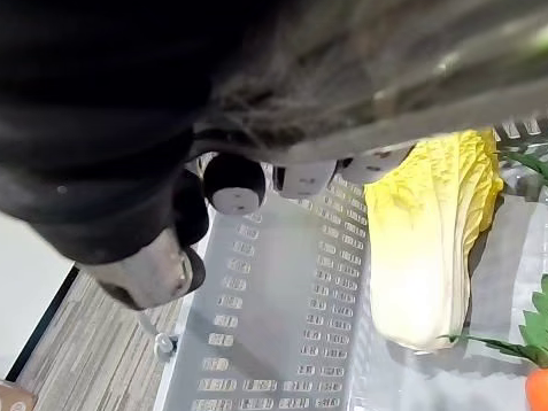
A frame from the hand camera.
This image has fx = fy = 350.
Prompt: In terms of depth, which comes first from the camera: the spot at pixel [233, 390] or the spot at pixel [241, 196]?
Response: The spot at pixel [241, 196].

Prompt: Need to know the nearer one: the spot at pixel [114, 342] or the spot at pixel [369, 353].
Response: The spot at pixel [369, 353].

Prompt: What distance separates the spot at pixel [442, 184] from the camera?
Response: 26.8 centimeters.

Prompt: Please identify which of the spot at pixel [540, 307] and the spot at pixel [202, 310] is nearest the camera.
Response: The spot at pixel [202, 310].

